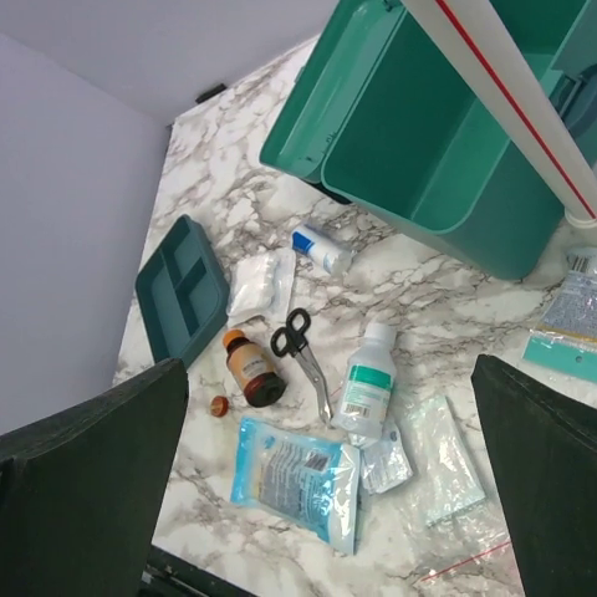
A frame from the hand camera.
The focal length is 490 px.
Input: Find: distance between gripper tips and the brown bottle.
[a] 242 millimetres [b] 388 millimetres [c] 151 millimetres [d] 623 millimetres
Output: [b] 388 millimetres
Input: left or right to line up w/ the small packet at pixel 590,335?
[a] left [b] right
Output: [b] right
